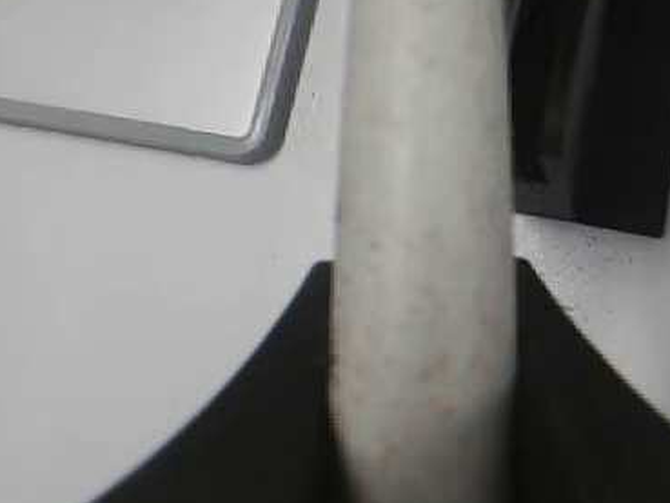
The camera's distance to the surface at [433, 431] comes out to 90 mm.
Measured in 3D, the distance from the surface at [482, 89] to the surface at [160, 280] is 264 mm.
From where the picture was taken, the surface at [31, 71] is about 363 mm away.
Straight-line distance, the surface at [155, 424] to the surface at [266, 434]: 266 mm.
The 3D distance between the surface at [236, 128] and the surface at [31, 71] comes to 90 mm.
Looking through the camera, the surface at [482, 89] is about 93 mm away.
